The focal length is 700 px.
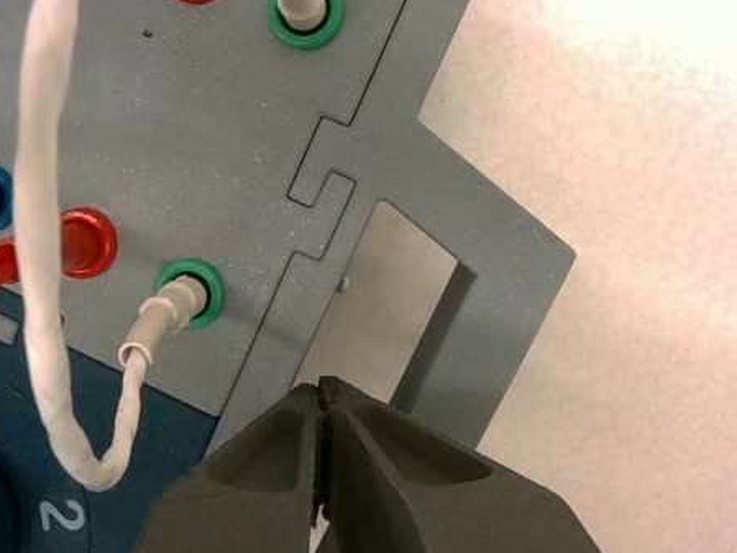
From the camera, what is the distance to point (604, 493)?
232mm

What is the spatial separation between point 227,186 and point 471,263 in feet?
0.157

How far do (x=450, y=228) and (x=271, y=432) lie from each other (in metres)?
0.052

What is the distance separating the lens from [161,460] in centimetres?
13.8

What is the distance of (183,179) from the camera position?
0.426 ft

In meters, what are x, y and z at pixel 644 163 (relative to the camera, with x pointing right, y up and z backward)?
(0.079, 0.033, -0.217)

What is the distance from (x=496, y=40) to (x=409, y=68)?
3.67 inches

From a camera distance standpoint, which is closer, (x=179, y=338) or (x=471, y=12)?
(x=179, y=338)

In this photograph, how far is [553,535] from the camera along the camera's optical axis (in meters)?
0.078

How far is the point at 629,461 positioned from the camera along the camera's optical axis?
230 millimetres

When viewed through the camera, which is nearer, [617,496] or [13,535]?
[13,535]

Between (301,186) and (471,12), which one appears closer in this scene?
(301,186)

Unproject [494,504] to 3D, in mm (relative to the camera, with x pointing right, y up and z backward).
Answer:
(15, -27, -85)

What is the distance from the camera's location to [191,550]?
0.231ft

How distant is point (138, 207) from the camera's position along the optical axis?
0.131m

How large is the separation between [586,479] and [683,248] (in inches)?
3.05

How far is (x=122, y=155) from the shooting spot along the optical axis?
12.9 centimetres

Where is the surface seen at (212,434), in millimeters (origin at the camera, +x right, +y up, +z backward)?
(-32, -32, -138)

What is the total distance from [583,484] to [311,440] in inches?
6.05

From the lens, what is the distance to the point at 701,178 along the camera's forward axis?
0.217 m
